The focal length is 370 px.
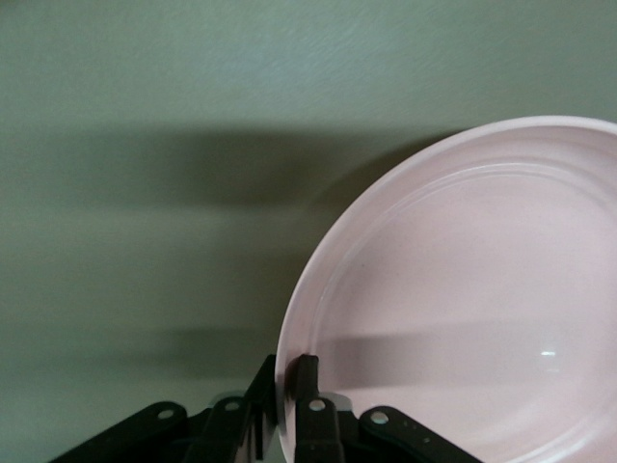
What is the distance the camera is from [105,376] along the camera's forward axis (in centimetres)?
16.8

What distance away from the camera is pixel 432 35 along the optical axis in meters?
0.13

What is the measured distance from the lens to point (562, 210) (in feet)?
0.49

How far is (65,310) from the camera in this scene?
0.16 metres

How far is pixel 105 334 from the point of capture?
160 millimetres

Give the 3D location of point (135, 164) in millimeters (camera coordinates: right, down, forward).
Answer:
(-65, -26, 137)

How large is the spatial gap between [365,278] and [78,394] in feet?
0.47

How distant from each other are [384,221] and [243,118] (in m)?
0.07

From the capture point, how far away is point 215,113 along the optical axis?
132 millimetres

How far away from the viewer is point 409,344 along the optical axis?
16.5 cm

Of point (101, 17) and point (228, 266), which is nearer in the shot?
point (101, 17)

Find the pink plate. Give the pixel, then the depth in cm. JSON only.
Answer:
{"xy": [462, 317], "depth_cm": 16.2}

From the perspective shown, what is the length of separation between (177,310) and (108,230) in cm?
4.3

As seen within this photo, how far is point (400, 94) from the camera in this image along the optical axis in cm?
13.3

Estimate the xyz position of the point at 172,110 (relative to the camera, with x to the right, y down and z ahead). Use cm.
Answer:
(-4.9, -4.4, 13.1)

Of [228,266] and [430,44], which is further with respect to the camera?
[228,266]

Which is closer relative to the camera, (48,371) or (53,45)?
(53,45)
